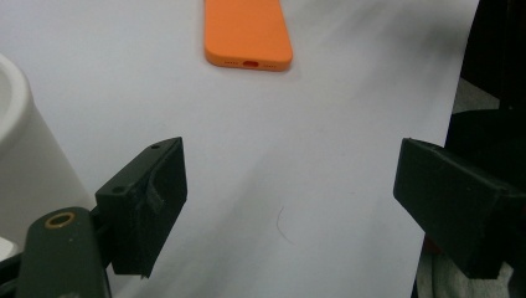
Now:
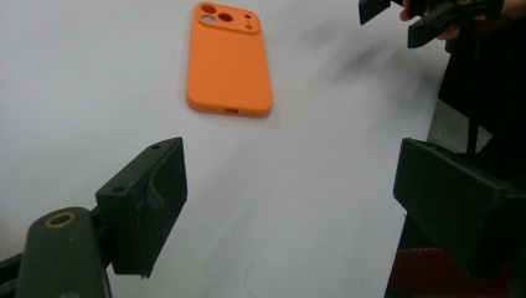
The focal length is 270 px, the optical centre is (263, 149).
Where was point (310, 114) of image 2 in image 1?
[332, 68]
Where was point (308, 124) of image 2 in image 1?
[330, 77]
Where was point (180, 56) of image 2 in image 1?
[194, 15]
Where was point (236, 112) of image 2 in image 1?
[256, 65]
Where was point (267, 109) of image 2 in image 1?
[287, 61]
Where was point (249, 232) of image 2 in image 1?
[279, 178]
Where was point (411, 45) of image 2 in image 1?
moved
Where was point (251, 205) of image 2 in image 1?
[278, 152]
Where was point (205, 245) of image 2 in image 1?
[233, 190]
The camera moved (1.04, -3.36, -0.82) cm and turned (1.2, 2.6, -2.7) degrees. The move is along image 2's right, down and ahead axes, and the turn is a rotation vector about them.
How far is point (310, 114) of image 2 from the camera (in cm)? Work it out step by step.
Same point in image 1: (332, 68)
Lens distortion: small
Corrected for the turn = (332, 68) rotated by (-1.2, -2.6, 2.7) degrees = (322, 78)
Disparity in y = 78 - 114 = -36 px
Pixels from centre = 78 - 149 = -71 px
Depth = (focal length × move down - pixels from centre × move ahead) / disparity = (270 × (-3.36) - (-71) × (-0.82)) / (-36) = (-907.2 - 58.22) / (-36) = -965.42 / (-36) = 26.8 cm
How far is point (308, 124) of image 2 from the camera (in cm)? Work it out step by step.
Same point in image 1: (330, 77)
Lens distortion: small
Corrected for the turn = (330, 77) rotated by (-1.2, -2.6, 2.7) degrees = (320, 87)
Disparity in y = 87 - 124 = -37 px
Pixels from centre = 87 - 149 = -62 px
Depth = (focal length × move down - pixels from centre × move ahead) / disparity = (270 × (-3.36) - (-62) × (-0.82)) / (-37) = (-907.2 - 50.84) / (-37) = -958.04 / (-37) = 25.9 cm
